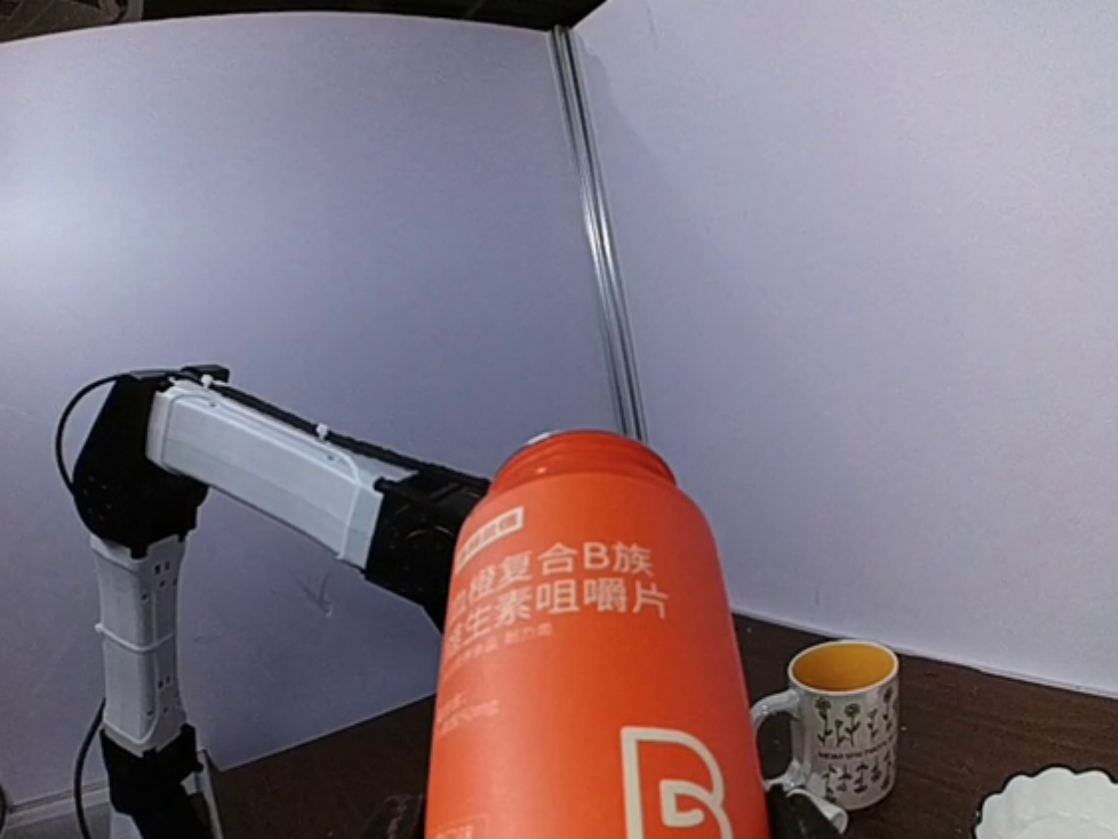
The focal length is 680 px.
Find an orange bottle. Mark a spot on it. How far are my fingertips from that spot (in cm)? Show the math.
Where the fingertips would meet: at (598, 832), depth ~ 9.2 cm
Orange bottle: at (598, 822), depth ~ 7.1 cm
Ahead = object depth - fingertip depth = 7.1 - 9.2 = -2.1 cm
Right of the fingertips ~ 0.0 cm
Down from the fingertips ~ -1.4 cm
Total distance = sqrt(ahead**2 + right**2 + down**2) = sqrt((-2.1)**2 + 0.0**2 + (-1.4)**2) = 2.5 cm
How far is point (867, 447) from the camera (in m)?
0.729
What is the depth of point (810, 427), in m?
0.792
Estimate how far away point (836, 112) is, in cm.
64.6
